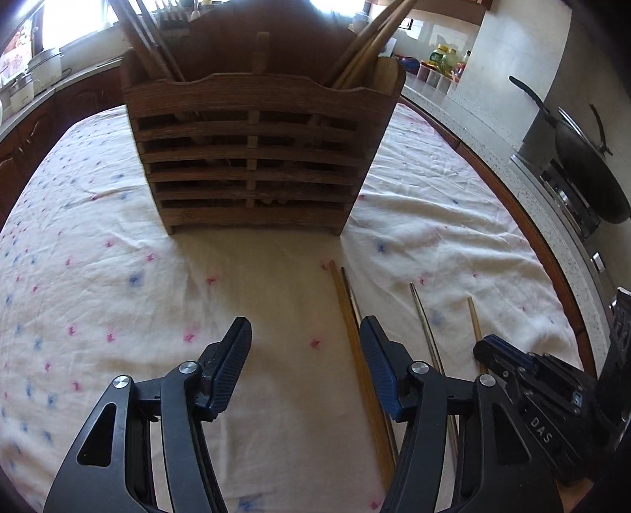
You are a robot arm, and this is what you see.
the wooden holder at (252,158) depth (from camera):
127 mm
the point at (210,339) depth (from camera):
129 mm
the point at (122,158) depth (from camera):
211 mm
